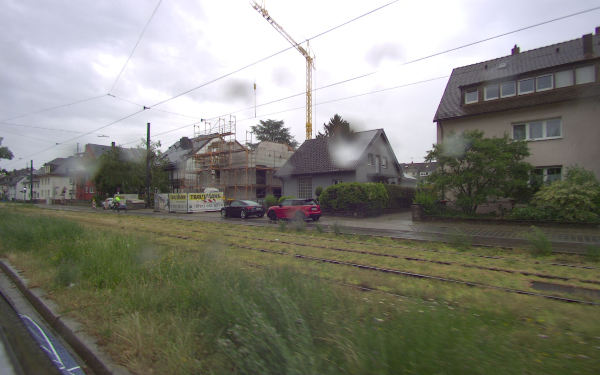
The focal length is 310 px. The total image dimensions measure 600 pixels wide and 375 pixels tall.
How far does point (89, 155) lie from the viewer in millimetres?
64591

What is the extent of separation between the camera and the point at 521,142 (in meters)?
18.2

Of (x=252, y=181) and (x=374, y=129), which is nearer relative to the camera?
(x=374, y=129)

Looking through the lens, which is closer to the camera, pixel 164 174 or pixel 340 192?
pixel 340 192

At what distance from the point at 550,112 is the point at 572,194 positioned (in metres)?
6.48

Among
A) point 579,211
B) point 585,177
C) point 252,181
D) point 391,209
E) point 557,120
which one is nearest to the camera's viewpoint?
point 579,211

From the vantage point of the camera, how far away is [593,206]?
13851mm

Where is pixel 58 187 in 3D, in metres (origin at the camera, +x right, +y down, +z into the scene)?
(-55.60, 0.35, 73.31)

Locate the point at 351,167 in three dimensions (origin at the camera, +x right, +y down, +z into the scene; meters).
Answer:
(4.85, -1.57, 26.94)

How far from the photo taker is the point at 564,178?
59.7 ft

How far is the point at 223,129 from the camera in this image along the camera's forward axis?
3829 centimetres

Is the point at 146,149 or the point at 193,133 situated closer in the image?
the point at 193,133

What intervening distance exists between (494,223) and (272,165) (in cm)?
2802

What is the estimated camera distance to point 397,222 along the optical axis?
1805 cm

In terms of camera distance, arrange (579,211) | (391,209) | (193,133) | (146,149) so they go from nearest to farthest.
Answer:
(579,211) < (391,209) < (193,133) < (146,149)

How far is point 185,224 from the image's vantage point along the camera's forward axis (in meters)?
18.0

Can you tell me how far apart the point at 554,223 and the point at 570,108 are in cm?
781

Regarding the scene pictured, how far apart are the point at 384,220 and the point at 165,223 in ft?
43.3

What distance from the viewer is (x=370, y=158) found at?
29.9m

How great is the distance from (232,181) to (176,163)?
12.3 meters

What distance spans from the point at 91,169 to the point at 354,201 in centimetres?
5296

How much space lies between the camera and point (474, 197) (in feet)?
56.7

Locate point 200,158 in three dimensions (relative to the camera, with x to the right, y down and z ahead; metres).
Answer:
(-12.83, -3.69, 42.04)
